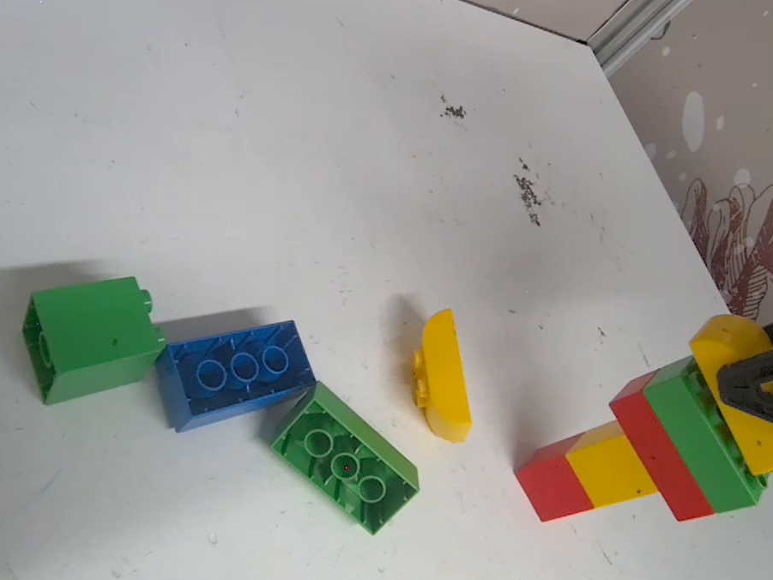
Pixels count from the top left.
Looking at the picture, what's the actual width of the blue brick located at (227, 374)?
About 0.034 m
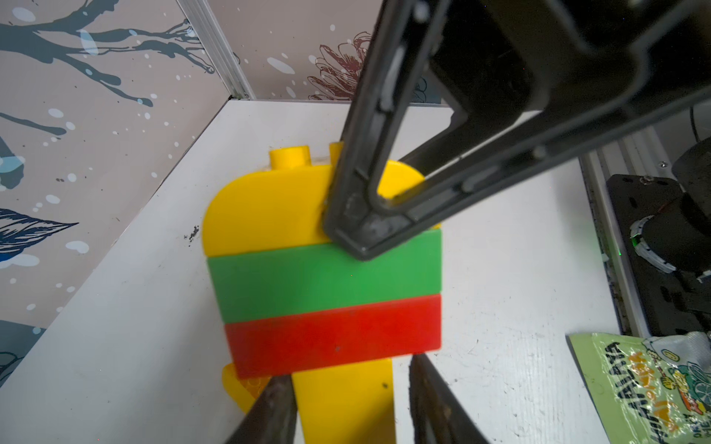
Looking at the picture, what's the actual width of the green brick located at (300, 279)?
About 0.018 m
